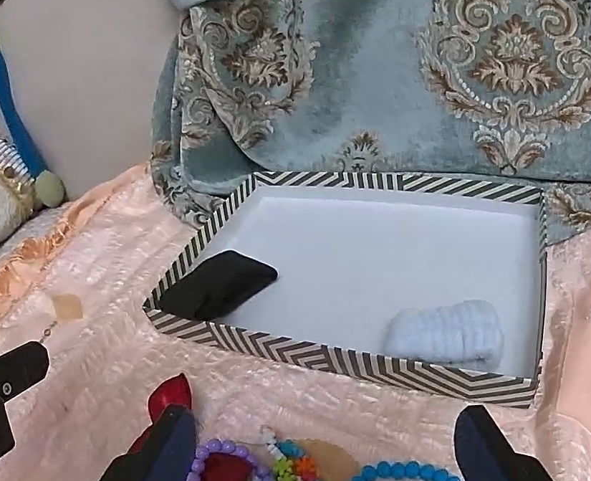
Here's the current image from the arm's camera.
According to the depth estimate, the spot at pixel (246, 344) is 340 millimetres from the camera.
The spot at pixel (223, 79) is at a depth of 511 millimetres.
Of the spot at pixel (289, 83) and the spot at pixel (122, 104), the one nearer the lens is the spot at pixel (289, 83).
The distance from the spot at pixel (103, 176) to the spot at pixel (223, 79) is 397 millimetres.
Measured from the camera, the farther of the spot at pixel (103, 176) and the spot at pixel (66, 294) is the spot at pixel (103, 176).
